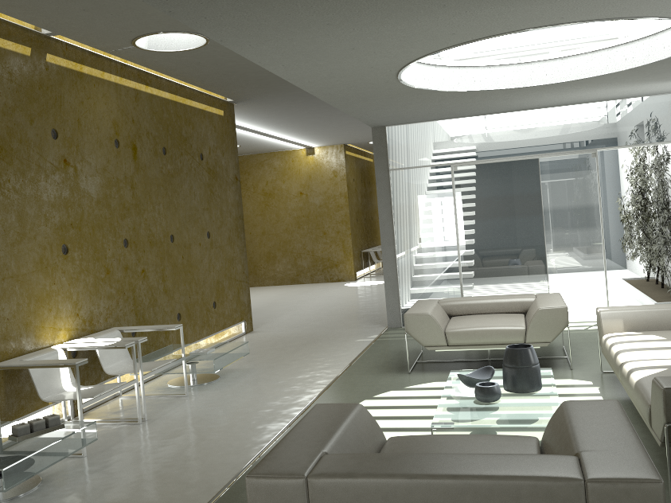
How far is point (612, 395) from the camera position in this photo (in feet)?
17.9

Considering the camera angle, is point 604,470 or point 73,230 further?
point 73,230

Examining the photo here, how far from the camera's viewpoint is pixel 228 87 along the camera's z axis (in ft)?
29.4

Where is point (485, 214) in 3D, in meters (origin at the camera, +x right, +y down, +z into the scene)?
(1.93, -0.48, 9.10)

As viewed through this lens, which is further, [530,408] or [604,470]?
[530,408]

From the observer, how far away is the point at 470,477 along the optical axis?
2.50 metres

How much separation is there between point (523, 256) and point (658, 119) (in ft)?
7.54

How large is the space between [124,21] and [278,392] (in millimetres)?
3467

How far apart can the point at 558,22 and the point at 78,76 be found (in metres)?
4.22

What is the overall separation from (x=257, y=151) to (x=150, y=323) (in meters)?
10.0

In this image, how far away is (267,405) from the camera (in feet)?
19.6

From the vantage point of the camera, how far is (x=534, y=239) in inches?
353

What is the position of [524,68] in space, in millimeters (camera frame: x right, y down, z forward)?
(1906, -1847, 7123)

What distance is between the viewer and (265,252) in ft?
57.3

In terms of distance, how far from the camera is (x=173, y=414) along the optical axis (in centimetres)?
593

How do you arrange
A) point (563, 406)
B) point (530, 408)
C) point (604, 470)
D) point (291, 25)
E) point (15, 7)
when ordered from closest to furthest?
point (604, 470) → point (563, 406) → point (291, 25) → point (530, 408) → point (15, 7)

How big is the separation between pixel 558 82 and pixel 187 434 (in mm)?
4850

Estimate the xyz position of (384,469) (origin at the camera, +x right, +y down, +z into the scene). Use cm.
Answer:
(18, 80, 262)

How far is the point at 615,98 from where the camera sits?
8615mm

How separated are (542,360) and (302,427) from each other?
417cm

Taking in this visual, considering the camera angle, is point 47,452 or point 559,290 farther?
point 559,290

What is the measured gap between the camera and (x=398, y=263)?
9.45 metres

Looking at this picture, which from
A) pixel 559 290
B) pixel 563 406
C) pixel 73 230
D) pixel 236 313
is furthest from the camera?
pixel 236 313
